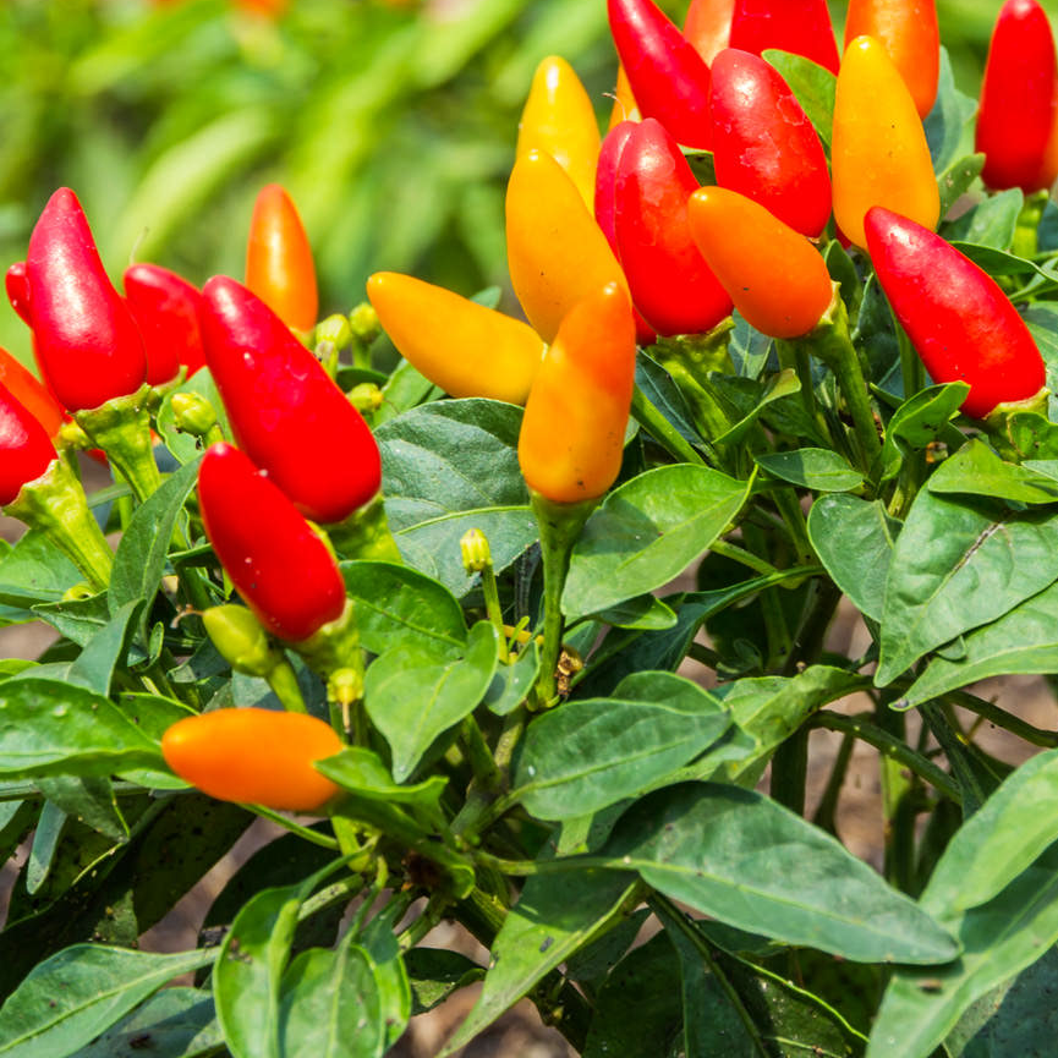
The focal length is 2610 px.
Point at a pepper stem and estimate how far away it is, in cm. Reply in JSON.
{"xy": [553, 575], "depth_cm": 34.4}
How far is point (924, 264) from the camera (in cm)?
34.4
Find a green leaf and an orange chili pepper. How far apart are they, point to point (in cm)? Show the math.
Green leaf: pixel (771, 875), depth ≈ 32.1 cm
Orange chili pepper: pixel (581, 400), depth ≈ 33.2 cm
Offset across the image ≈ 6.3 cm
Depth offset = 33.2 − 32.1 = 1.1 cm
Straight-line distance = √(offset across the image² + depth offset²) = √(6.3² + 1.1²) = 6.4 cm
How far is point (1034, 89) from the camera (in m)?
0.40
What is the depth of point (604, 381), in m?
0.33
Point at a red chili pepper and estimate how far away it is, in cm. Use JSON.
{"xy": [288, 406], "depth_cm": 33.5}
